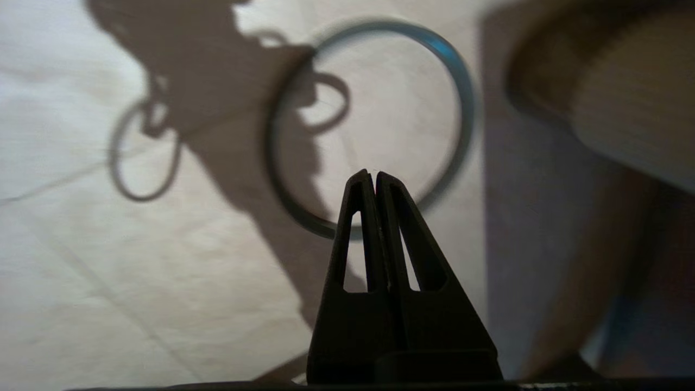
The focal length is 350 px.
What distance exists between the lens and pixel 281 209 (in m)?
0.403

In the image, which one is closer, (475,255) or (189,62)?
(189,62)

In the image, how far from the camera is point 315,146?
0.379 metres

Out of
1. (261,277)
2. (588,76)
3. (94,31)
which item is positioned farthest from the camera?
(261,277)

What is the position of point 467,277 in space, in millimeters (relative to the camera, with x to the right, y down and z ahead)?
(210, 141, 613)

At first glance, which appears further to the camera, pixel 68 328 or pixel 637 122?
pixel 68 328

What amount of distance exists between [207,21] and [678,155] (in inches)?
15.85

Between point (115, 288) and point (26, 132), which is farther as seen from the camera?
point (115, 288)

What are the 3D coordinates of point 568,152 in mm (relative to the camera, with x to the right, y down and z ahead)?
(355, -72, 556)

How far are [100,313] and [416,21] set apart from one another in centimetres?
45.9

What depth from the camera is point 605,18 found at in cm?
33.5

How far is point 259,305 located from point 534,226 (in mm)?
481

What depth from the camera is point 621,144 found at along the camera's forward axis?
0.327m

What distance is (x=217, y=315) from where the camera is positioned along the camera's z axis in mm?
442

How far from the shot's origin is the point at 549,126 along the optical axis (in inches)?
20.23

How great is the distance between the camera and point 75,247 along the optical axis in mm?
335

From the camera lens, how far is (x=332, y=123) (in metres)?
0.373

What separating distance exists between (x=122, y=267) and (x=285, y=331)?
9.28 inches

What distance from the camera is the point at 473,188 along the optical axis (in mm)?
510

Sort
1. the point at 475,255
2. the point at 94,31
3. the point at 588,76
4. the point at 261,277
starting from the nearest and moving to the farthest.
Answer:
the point at 94,31, the point at 588,76, the point at 261,277, the point at 475,255

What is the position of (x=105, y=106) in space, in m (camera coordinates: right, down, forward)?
(-0.201, -0.075, 0.287)

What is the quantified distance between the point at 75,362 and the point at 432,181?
48.3 cm

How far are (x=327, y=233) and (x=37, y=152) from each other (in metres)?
0.292
